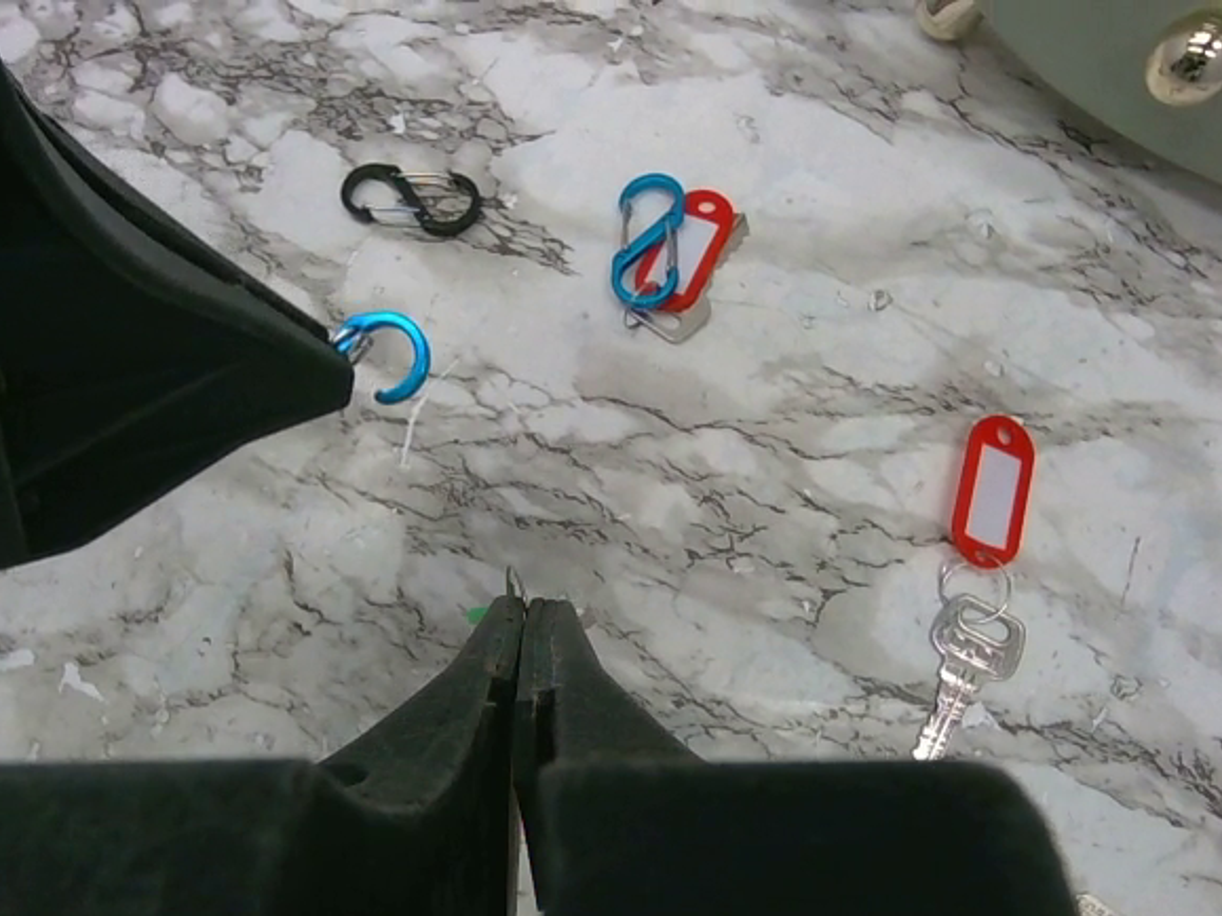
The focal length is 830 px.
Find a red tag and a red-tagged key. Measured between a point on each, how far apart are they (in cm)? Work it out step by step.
Red tag: at (712, 220), depth ≈ 28.1 cm
Red-tagged key: at (997, 469), depth ≈ 25.0 cm
Difference in the image plane ≈ 11.8 cm
Depth difference = 28.1 − 25.0 = 3.1 cm
Straight-line distance = √(difference in the image plane² + depth difference²) = √(11.8² + 3.1²) = 12.2 cm
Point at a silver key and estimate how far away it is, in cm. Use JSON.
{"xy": [978, 659], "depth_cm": 23.9}
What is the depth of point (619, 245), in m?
0.285
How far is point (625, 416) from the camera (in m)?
0.269
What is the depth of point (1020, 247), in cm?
27.2
